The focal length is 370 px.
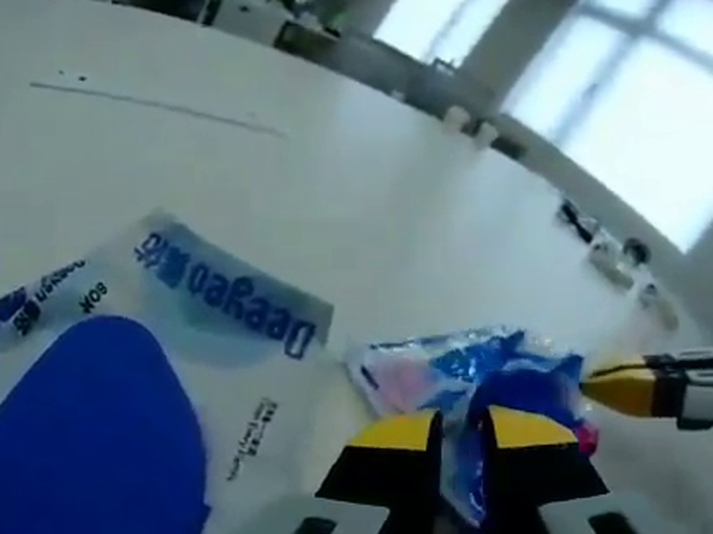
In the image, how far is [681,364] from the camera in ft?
0.518

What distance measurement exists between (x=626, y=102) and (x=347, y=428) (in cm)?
250.0

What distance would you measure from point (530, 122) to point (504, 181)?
1858 millimetres

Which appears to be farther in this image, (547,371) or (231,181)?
(231,181)

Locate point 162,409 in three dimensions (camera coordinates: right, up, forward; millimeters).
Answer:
(-66, -45, 101)

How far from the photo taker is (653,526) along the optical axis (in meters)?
0.034

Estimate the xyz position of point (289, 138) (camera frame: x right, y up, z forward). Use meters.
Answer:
(-0.075, 0.131, 0.360)

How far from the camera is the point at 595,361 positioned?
0.281 m

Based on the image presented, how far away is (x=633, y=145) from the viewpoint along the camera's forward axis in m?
1.639

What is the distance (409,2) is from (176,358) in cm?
448.4

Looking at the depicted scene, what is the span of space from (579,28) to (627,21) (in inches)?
15.27

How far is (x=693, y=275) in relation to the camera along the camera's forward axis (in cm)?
134.2

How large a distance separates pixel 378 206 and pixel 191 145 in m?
0.175

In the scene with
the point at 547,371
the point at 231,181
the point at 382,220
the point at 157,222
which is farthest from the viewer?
the point at 382,220

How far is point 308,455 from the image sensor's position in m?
0.123

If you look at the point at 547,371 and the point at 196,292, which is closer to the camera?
the point at 196,292

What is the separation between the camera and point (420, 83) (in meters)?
2.045

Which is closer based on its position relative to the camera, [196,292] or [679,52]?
[196,292]

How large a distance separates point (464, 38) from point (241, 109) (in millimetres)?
3206

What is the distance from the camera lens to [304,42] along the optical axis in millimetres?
3338

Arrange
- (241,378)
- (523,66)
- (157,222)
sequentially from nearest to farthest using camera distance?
(241,378) → (157,222) → (523,66)

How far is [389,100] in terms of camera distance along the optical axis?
939 millimetres

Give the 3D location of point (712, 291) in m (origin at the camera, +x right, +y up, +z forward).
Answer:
(1.854, -0.156, 1.243)
